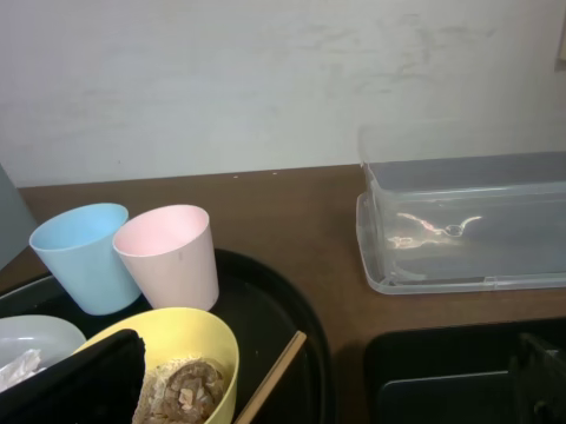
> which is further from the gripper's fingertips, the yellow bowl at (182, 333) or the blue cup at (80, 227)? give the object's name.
The blue cup
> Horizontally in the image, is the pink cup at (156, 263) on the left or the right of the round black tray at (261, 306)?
Left
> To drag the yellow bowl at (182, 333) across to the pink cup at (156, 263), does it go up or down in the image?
Up
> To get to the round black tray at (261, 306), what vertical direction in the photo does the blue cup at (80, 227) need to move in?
Down
